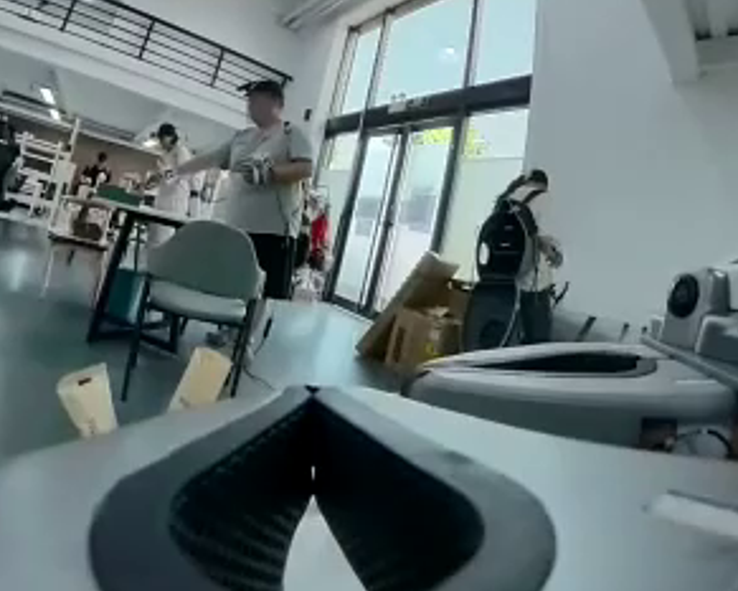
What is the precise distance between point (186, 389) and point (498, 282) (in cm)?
197.1

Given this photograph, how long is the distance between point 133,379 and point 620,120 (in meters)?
3.42

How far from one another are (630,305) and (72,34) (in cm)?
699.1

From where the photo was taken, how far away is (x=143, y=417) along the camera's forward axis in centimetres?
132.8

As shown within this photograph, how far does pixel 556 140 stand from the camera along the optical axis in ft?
9.07

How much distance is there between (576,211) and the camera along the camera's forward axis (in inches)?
105.16

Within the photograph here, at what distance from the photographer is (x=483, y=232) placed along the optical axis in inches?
85.34

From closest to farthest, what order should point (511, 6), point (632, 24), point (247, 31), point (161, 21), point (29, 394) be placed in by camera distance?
point (29, 394) → point (632, 24) → point (511, 6) → point (161, 21) → point (247, 31)

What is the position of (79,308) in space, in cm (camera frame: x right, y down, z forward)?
(-184.8, 17.2, 210.1)

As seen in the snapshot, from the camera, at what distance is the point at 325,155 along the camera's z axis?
550.7cm

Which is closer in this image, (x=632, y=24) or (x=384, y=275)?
(x=632, y=24)

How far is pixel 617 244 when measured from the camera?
246.9cm

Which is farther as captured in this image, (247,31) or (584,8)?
(247,31)

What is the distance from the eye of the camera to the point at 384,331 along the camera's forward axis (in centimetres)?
299.3

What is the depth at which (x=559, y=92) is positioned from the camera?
106.96 inches

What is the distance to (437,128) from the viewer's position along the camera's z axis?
4.07 meters

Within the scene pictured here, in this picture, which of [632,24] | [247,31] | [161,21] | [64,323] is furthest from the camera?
[247,31]

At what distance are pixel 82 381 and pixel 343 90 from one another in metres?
6.10

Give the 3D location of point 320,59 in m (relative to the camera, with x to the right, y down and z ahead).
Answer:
(-0.714, -3.835, 5.421)

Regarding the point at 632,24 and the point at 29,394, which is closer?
the point at 29,394

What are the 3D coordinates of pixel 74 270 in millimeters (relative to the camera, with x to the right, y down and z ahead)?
(-2607, -104, 2847)

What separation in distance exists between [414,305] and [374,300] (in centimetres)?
165.9

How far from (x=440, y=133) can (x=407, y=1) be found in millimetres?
2298
